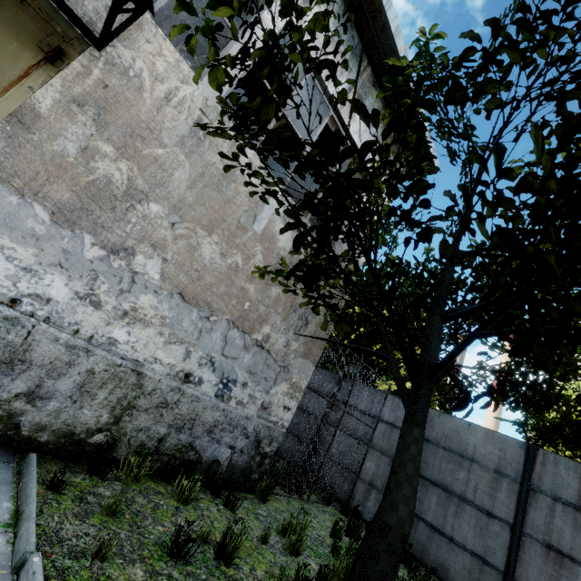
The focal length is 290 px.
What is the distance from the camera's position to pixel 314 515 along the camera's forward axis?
672 cm

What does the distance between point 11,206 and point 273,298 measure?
395 centimetres

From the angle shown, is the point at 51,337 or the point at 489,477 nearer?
the point at 51,337

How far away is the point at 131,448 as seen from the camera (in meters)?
4.23

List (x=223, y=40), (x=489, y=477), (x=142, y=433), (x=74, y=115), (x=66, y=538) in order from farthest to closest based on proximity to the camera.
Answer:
(x=223, y=40) → (x=489, y=477) → (x=142, y=433) → (x=74, y=115) → (x=66, y=538)

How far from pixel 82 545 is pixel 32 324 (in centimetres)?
233

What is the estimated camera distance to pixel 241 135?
8.63ft

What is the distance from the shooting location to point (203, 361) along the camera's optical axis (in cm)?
491

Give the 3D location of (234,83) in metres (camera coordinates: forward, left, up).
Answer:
(5.02, 0.96, 3.58)

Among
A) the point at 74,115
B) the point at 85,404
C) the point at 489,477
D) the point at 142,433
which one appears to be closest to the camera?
the point at 74,115

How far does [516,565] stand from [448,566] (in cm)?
143

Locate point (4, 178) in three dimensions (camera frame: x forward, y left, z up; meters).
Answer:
(3.11, 3.06, 1.20)

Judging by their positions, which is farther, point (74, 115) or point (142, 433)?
point (142, 433)

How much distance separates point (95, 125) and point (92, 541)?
14.8ft

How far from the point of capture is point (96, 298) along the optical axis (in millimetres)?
3779

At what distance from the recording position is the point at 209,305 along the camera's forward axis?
488cm

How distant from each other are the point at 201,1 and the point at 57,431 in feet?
35.2

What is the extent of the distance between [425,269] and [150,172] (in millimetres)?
5299

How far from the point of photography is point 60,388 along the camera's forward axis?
3.60 meters

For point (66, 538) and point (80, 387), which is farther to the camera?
point (80, 387)

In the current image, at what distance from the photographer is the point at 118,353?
4.01 metres

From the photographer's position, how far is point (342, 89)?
296cm

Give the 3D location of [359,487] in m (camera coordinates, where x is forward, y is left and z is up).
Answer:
(8.98, -2.12, -6.07)
